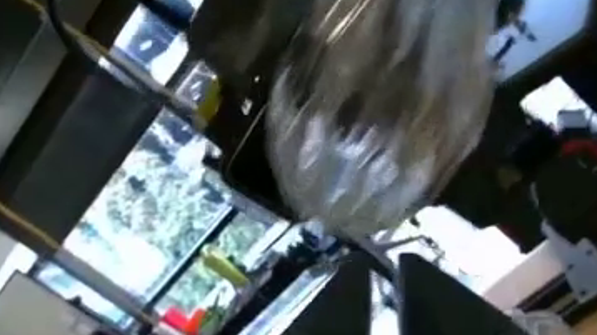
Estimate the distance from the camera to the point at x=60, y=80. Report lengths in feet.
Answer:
10.9
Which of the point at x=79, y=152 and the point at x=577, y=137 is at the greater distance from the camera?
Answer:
point at x=79, y=152
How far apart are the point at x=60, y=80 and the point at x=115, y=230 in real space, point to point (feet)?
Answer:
3.4
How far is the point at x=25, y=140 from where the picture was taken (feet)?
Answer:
11.2
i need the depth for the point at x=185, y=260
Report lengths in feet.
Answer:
12.2
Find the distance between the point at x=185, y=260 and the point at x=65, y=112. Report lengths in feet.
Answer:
4.0
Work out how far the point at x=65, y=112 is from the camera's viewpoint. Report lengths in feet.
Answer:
11.0
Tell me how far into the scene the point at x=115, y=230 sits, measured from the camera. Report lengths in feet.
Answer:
12.1
